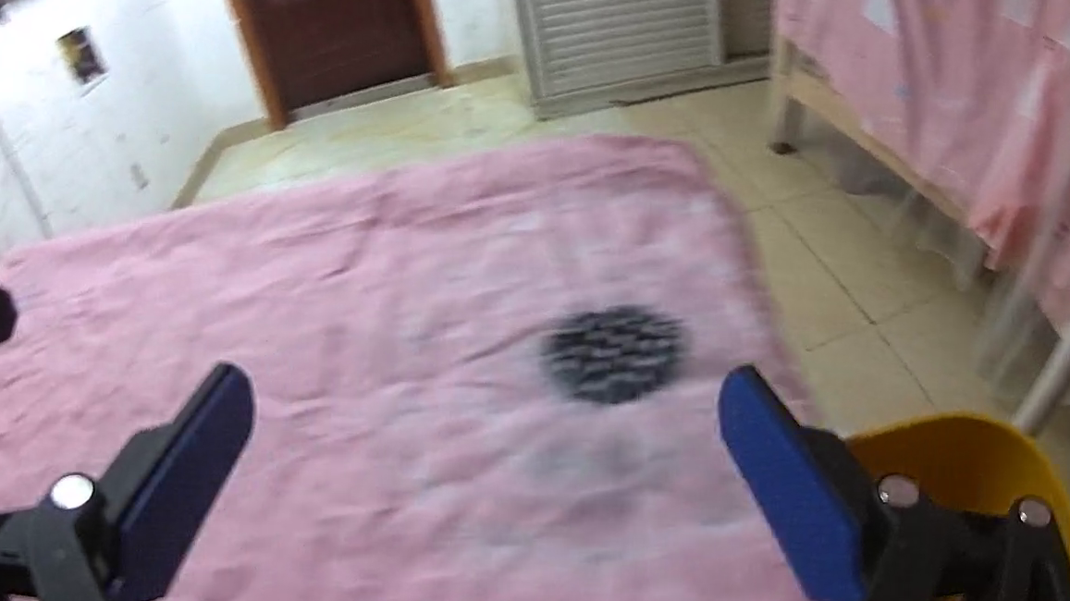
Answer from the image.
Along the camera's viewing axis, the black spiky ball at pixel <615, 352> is 0.207 meters out.
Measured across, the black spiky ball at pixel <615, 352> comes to 0.057 meters.
